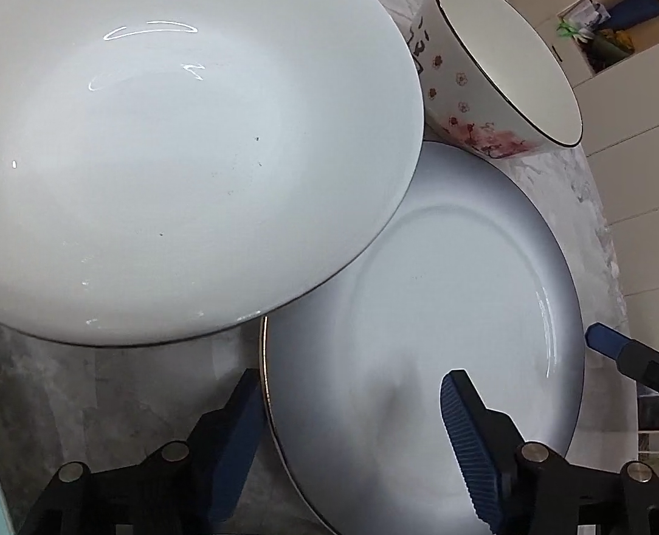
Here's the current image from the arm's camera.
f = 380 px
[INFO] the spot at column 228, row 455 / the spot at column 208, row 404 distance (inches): 2.3
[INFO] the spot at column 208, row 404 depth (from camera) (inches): 5.1
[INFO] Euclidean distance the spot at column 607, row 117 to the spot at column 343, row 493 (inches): 95.8
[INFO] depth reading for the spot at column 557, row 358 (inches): 8.7
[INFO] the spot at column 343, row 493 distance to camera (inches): 5.2
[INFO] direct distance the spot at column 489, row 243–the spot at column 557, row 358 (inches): 3.9
